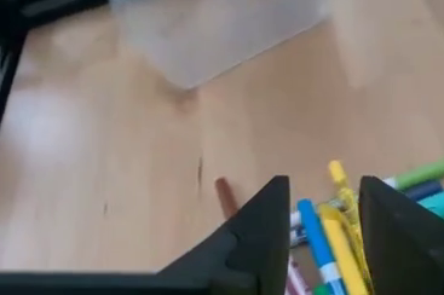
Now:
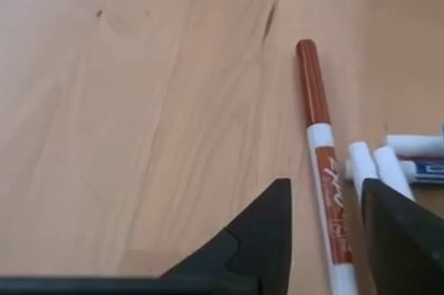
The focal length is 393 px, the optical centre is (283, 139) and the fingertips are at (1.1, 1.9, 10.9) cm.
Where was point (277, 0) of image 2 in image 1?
[201, 156]
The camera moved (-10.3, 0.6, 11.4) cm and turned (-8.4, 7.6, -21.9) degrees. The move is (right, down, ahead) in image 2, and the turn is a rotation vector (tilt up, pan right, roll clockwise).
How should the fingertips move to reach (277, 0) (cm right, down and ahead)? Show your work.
In image 1: (201, 156)
Lens distortion: small
Corrected for the turn = (201, 156) rotated by (8.4, -7.6, 21.9) degrees = (155, 55)
Shift in x = 155 - 277 = -122 px
Pixels from centre = 155 - 283 = -128 px
Depth = (focal length * move right - pixels from centre * move ahead) / shift = (393 * (-10.3) - (-128) * 11.4) / (-122) = (-4047.9 - (-1459.2)) / (-122) = -2588.7 / (-122) = 21.2 cm
Right of the camera = (x - centre x) * depth / focal length = (277 - 283) * 21.2 / 393 = -0.3 cm
Down from the camera = (y - centre y) * depth / focal length = (0 - 139) * 21.2 / 393 = -7.5 cm
From the fingertips = (right, down, depth) - fingertips = (-0.3, -7.5, 21.2) - (1.1, 1.9, 10.9) = (-1.4, -9.4, 10.3) cm
Would closing now pinch that exact spot? no
